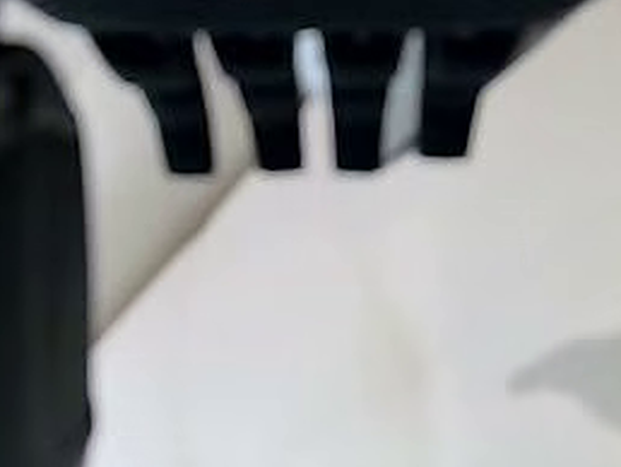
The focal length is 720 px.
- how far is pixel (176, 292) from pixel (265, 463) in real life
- 24.0cm
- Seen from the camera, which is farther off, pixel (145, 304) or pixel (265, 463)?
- Pixel (145, 304)
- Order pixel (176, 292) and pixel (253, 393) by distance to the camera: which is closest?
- Pixel (253, 393)
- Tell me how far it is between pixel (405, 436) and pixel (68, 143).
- 30.6cm
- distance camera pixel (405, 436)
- 35.5cm
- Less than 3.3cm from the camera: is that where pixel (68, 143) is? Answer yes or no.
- No
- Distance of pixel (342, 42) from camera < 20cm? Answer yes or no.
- Yes
